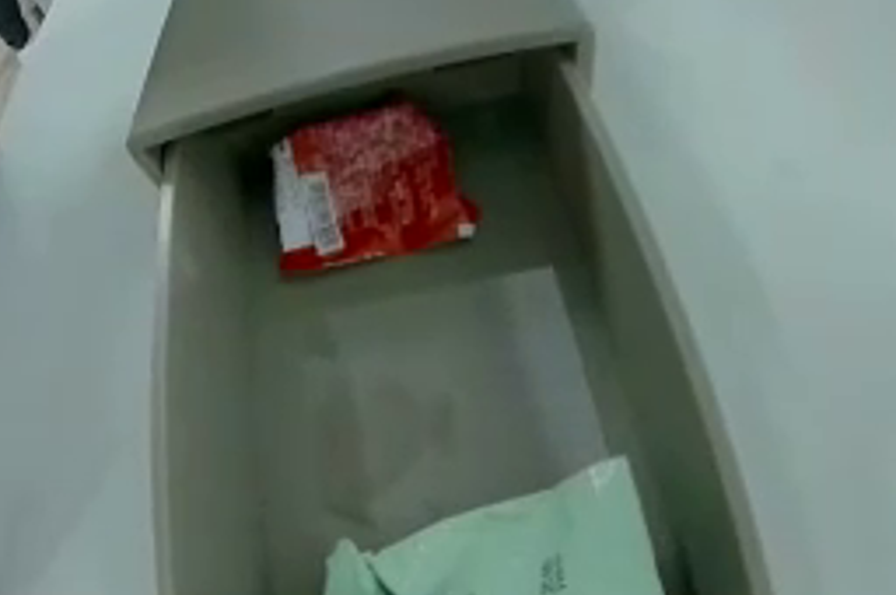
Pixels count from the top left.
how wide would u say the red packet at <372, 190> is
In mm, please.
The red packet at <372, 190>: about 57mm.
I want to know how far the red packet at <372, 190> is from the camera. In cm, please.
I'd estimate 15cm.
